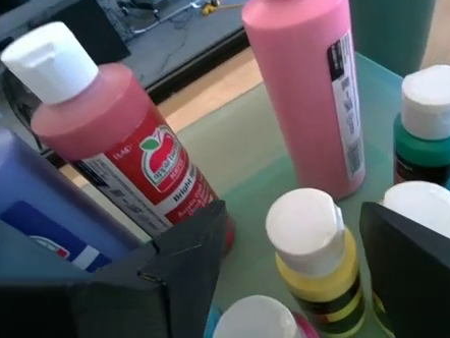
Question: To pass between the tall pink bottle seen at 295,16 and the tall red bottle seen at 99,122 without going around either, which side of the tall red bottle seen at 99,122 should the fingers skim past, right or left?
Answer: Right

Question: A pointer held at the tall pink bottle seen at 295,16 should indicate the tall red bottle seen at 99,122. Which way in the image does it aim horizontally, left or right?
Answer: Left

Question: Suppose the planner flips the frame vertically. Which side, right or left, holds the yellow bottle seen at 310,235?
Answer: Right

